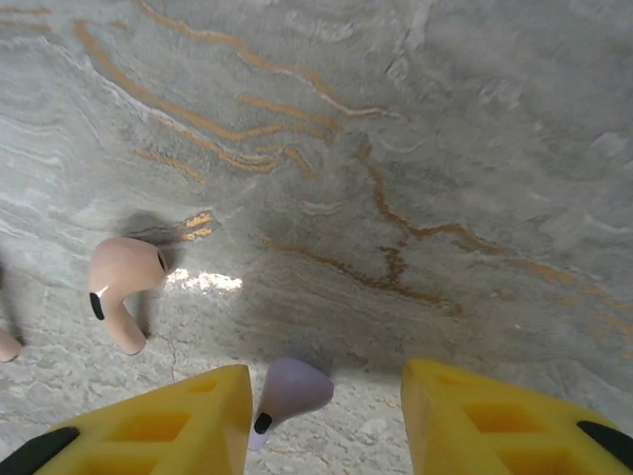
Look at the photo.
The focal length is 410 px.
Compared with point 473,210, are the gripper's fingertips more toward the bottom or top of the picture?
The gripper's fingertips are nearer the bottom of the picture than point 473,210.

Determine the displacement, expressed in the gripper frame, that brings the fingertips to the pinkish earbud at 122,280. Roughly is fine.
Go 0.05m to the left, 0.02m up and 0.01m forward.

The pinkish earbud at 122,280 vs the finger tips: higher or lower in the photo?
In the photo, the pinkish earbud at 122,280 appears higher than the finger tips.

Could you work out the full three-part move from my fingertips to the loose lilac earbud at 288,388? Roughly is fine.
Travel 0.01m to the left, 0.00m down and 0.00m back.

